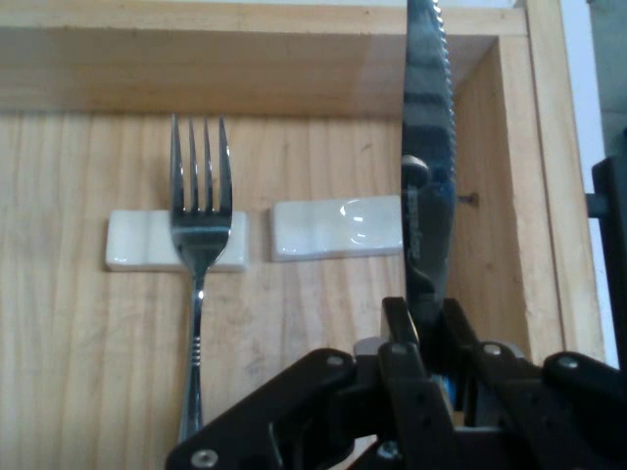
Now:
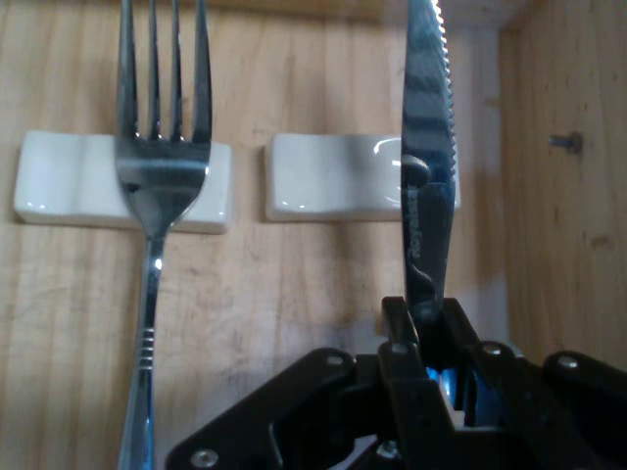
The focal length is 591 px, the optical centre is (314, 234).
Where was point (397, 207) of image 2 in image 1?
[361, 248]
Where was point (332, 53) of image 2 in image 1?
[314, 141]
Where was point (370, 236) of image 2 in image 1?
[345, 269]
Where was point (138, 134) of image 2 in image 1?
[184, 208]
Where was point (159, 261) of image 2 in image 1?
[201, 293]
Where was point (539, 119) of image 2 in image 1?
[457, 182]
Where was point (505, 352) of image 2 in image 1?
on the gripper
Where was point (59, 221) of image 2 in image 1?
[134, 269]
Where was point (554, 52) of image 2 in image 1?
[463, 137]
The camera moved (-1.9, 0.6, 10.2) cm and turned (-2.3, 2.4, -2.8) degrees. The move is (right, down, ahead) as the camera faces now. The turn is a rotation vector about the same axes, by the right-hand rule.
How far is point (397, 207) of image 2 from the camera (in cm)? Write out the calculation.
Same point in image 1: (361, 248)
Lens distortion: small
Corrected for the turn = (361, 248) rotated by (2.3, -2.4, 2.8) degrees = (336, 226)
Disparity in x = 336 - 397 = -61 px
Pixels from centre = 336 - 314 = 22 px
Depth = (focal length · move right - pixels from centre · move ahead) / disparity = (591 · (-1.9) - 22 · 10.2) / (-61) = (-1122.9 - 224.4) / (-61) = -1347.3 / (-61) = 22.1 cm
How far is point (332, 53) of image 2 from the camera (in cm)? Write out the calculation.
Same point in image 1: (314, 141)
Lens distortion: small
Corrected for the turn = (314, 141) rotated by (2.3, -2.4, 2.8) degrees = (294, 116)
Disparity in y = 116 - 53 = 63 px
Pixels from centre = 116 - 234 = -118 px
Depth = (focal length · move down - pixels from centre · move ahead) / disparity = (591 · 0.6 - (-118) · 10.2) / 63 = (354.6 - (-1203.6)) / 63 = 1558.2 / 63 = 24.7 cm
